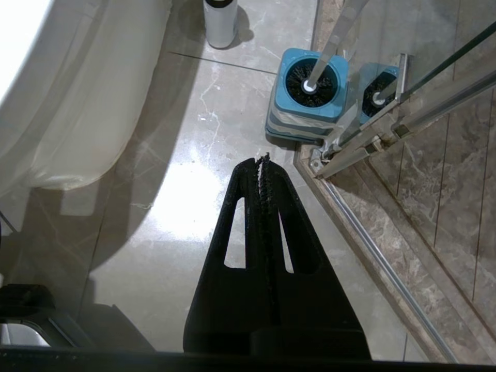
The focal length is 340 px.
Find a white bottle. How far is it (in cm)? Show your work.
Pixel: (217, 31)
Opposite edges: (205, 24), (236, 24)
Size in the image = 236 - 205 = 31 px
Real size: about 5.9 cm
Depth = focal length * real size / size in the image = 340 * 5.9 / 31 = 64.7 cm
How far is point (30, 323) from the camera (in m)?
0.377
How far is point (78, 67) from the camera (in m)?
0.349
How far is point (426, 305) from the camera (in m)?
0.577
